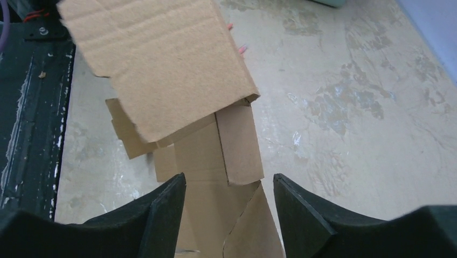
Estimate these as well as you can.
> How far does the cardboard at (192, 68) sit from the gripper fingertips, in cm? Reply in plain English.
Something like 8.5 centimeters.
